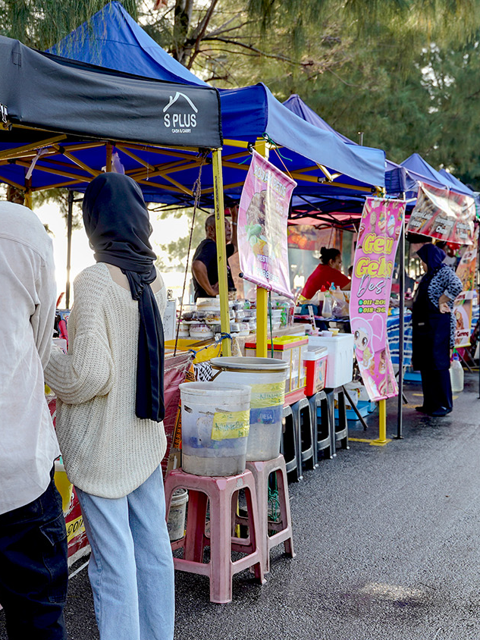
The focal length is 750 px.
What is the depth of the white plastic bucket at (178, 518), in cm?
442.2
